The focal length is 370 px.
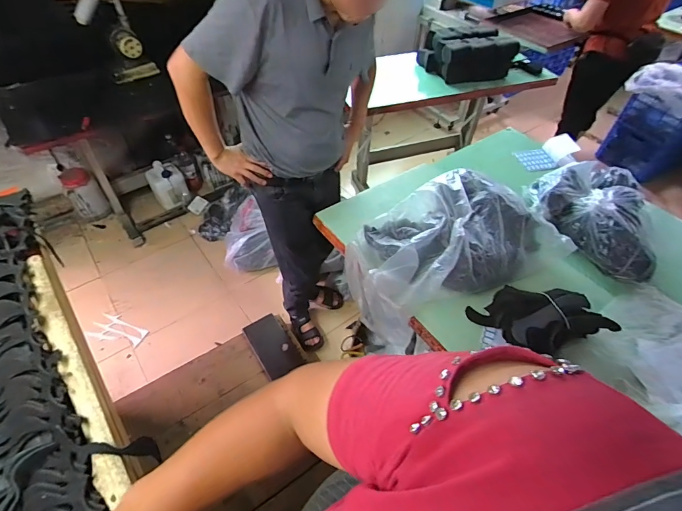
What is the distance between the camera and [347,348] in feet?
3.904

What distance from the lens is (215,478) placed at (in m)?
0.364

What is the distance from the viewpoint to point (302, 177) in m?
1.144

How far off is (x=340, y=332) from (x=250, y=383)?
497 millimetres

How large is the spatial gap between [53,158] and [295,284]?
172.2 centimetres

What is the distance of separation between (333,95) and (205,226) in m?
1.403

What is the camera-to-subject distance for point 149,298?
1.903 m

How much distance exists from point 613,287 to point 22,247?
4.598ft

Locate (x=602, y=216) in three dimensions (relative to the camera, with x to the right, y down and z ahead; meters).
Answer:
(0.728, -0.107, 1.028)

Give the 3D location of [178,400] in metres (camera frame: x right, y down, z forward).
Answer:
(-0.615, 0.552, 1.403)

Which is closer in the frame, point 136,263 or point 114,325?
point 114,325

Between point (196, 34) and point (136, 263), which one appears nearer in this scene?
point (196, 34)

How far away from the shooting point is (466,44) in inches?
67.03

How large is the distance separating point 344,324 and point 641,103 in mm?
1885

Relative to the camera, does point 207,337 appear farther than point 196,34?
Yes

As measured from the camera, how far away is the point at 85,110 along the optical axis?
181.0 centimetres

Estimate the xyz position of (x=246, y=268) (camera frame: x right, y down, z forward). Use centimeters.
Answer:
(-49.1, 7.1, 192.7)

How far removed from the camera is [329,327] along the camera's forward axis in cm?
180.2

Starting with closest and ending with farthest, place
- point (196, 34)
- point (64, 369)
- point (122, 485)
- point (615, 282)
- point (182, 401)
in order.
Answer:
1. point (122, 485)
2. point (64, 369)
3. point (196, 34)
4. point (615, 282)
5. point (182, 401)

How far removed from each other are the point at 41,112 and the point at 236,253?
106.6cm

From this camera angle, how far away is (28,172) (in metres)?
2.060

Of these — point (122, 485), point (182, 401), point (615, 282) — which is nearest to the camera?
point (122, 485)

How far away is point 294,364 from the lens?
1.528 metres
